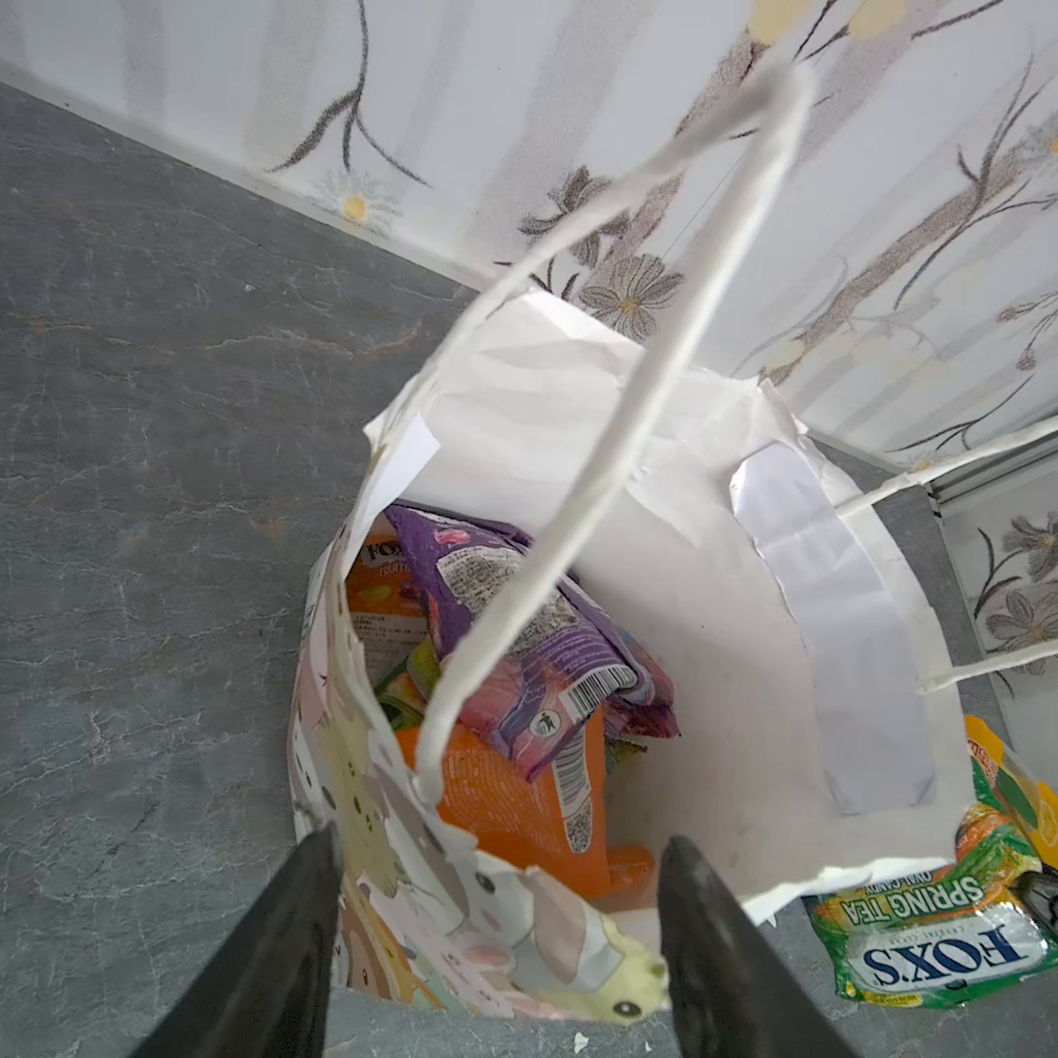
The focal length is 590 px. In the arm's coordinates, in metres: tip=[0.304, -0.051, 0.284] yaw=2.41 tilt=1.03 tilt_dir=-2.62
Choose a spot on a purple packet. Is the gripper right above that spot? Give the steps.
Purple packet: at (572, 663)
Spot straight below the gripper: (447, 864)
Offset right in the picture ≈ 0.083 m
Offset up in the picture ≈ 0.064 m
Picture right, in the arm's axes = (cos(yaw), sin(yaw)) = (cos(2.41), sin(2.41)) = (-0.744, 0.668)
Picture up, in the arm's axes = (-sin(yaw), cos(yaw)) = (-0.668, -0.744)
Move = offset right · picture right + offset up · picture up = 0.083 · (-0.744, 0.668) + 0.064 · (-0.668, -0.744) = (-0.105, 0.008) m
New position = tip + move = (0.304, -0.051) + (-0.105, 0.008) = (0.199, -0.043) m
Distance to move = √((-0.105)² + 0.008²) = 0.105 m
Lined up (within 0.02 m)? 0.105 ≥ 0.02, so no
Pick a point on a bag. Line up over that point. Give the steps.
Bag: at (660, 475)
Spot straight below the gripper: (447, 864)
Offset right in the picture ≈ 0.129 m
Offset up in the picture ≈ 0.150 m
Picture right, in the arm's axes = (cos(yaw), sin(yaw)) = (cos(2.41), sin(2.41)) = (-0.744, 0.668)
Picture up, in the arm's axes = (-sin(yaw), cos(yaw)) = (-0.668, -0.744)
Move = offset right · picture right + offset up · picture up = 0.129 · (-0.744, 0.668) + 0.150 · (-0.668, -0.744) = (-0.196, -0.025) m
New position = tip + move = (0.304, -0.051) + (-0.196, -0.025) = (0.108, -0.076) m
Distance to move = √((-0.196)² + (-0.025)²) = 0.198 m
Lined up already (within 0.02 m)? 0.198 ≥ 0.02, so no
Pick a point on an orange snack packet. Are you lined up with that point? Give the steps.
Orange snack packet: at (537, 824)
Spot straight below the gripper: (447, 864)
Offset right in the picture ≈ 0.074 m
Offset up in the picture ≈ 0.011 m
Picture right, in the arm's axes = (cos(yaw), sin(yaw)) = (cos(2.41), sin(2.41)) = (-0.744, 0.668)
Picture up, in the arm's axes = (-sin(yaw), cos(yaw)) = (-0.668, -0.744)
Move = offset right · picture right + offset up · picture up = 0.074 · (-0.744, 0.668) + 0.011 · (-0.668, -0.744) = (-0.062, 0.041) m
New position = tip + move = (0.304, -0.051) + (-0.062, 0.041) = (0.242, -0.010) m
Distance to move = √((-0.062)² + 0.041²) = 0.074 m
Lined up (within 0.02 m)? 0.074 ≥ 0.02, so no
